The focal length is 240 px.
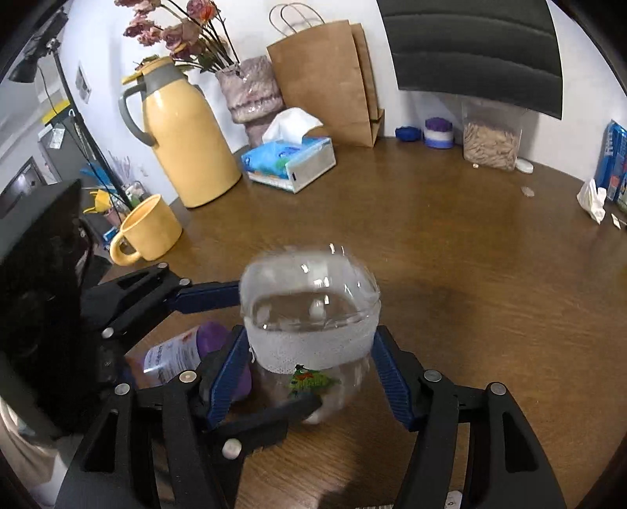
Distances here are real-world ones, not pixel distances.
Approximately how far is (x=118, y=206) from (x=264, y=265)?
1994 mm

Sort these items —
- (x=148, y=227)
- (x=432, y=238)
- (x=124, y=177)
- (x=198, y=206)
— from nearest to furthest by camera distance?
(x=432, y=238)
(x=148, y=227)
(x=198, y=206)
(x=124, y=177)

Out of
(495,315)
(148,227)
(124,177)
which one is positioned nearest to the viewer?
(495,315)

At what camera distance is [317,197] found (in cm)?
32.9

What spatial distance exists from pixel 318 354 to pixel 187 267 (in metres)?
0.274

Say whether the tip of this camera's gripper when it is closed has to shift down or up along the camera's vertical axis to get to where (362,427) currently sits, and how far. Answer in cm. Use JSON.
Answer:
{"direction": "down", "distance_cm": 7.4}

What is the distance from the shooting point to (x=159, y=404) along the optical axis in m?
0.062

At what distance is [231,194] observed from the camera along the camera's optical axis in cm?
41.4

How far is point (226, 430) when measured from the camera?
0.244 feet

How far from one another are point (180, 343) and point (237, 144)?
27.97 inches

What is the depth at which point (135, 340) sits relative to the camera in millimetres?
108

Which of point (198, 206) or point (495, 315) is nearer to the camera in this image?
point (495, 315)

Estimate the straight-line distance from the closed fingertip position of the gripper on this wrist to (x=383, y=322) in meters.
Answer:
0.081

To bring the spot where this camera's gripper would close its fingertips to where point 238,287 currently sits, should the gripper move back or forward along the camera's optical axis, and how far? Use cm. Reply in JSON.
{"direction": "forward", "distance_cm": 2.4}

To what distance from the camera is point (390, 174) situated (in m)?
0.328

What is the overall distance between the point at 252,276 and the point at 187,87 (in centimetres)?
40.6

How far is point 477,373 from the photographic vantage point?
0.132 meters

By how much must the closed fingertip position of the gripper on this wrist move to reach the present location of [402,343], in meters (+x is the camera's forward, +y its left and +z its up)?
(0.039, -0.070, -0.023)

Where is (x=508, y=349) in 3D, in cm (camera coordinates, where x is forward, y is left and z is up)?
(13.3, -15.5, -6.6)

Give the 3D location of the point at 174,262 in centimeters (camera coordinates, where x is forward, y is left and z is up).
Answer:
(32.4, 20.5, 0.4)

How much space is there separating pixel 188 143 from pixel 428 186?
1.273ft

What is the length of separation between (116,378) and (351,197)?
30.9cm

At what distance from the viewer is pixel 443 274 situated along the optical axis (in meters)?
0.197

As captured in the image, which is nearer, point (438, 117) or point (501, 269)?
point (501, 269)

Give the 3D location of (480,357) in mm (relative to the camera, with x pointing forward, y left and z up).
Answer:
(139, -129, -70)

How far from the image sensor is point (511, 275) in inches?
6.74

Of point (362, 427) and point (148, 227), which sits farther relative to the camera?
point (148, 227)
